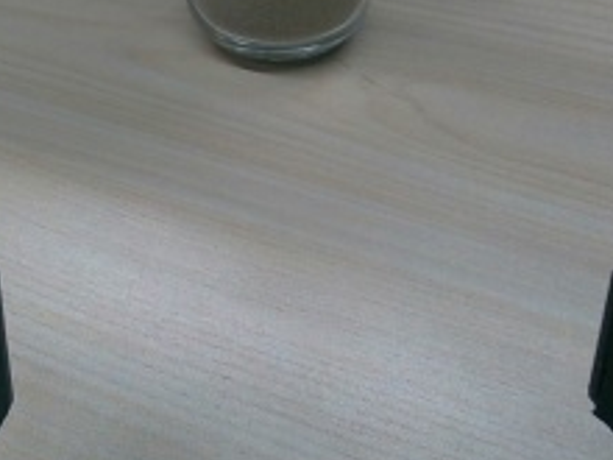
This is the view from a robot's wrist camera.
- depth from camera for the surface at [486, 20]
- 274 mm
- For the surface at [544, 98] and the surface at [146, 419], how much farther from the camera is the first?
- 87 mm
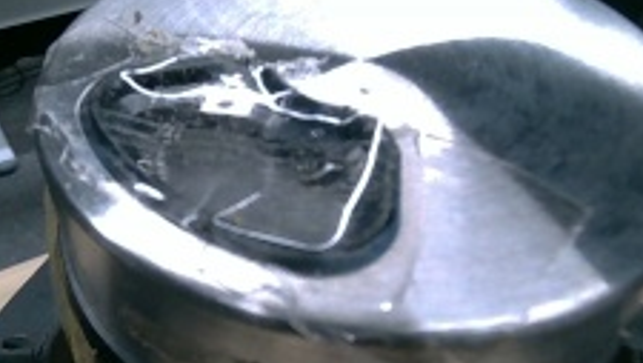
- depth from camera for the surface at [270, 18]
- 75 mm
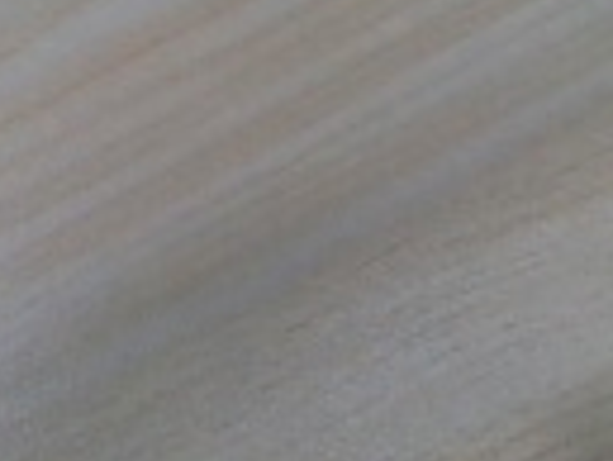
- depth from camera for the surface at [496, 2]
- 158 mm
